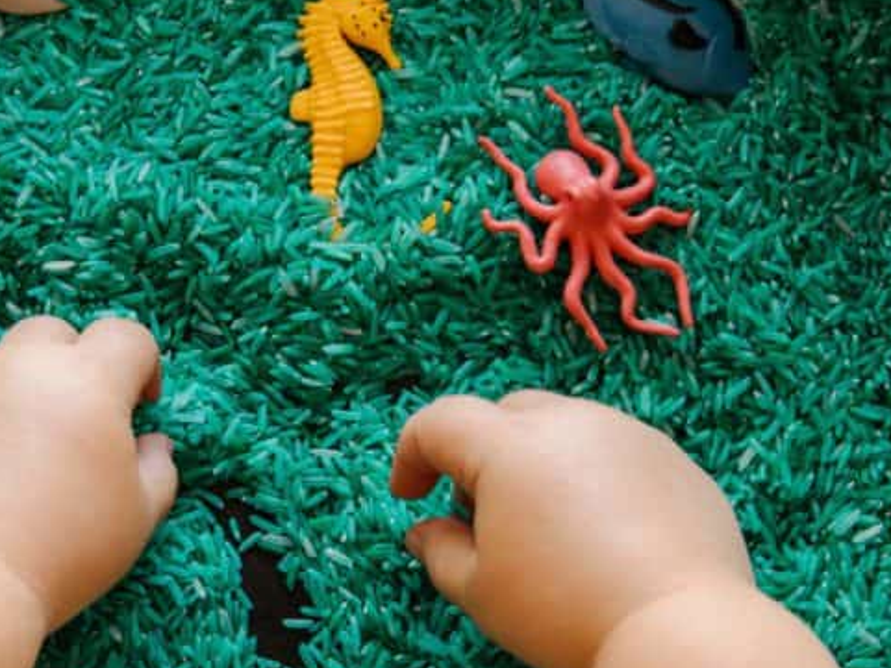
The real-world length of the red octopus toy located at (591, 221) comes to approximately 0.06m.
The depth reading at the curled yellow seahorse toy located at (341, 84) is 0.49m.
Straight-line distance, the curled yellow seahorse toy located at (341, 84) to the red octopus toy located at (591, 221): 0.06m.
